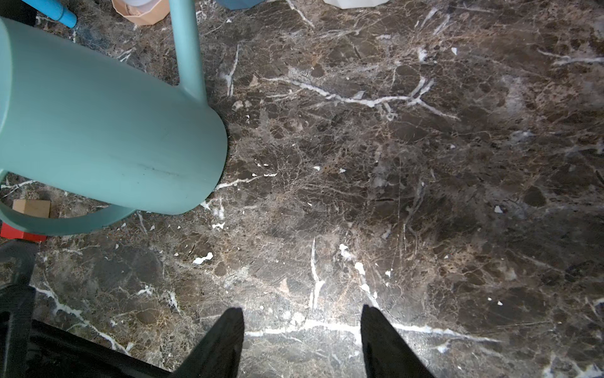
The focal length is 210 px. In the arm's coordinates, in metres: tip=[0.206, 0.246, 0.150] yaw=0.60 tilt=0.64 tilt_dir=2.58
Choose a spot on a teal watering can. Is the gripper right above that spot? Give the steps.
Teal watering can: pixel (120, 138)
Where the gripper would land: (337, 260)
Offset right in the image ~ -0.161 m
Offset up in the image ~ 0.103 m
Image right, in the arm's axes = (cos(yaw), sin(yaw)) = (cos(0.60), sin(0.60)) = (0.825, 0.565)
Image up, in the arm's axes = (-sin(yaw), cos(yaw)) = (-0.565, 0.825)
Move = offset right * image right + offset up * image up = -0.161 * (0.825, 0.565) + 0.103 * (-0.565, 0.825) = (-0.191, -0.006) m
Goal = tip + move = (0.206, 0.246) + (-0.191, -0.006) = (0.015, 0.240) m
Length of the move = sqrt((-0.191)**2 + (-0.006)**2) = 0.191 m
Lined up (within 0.02 m)? 0.191 >= 0.02, so no
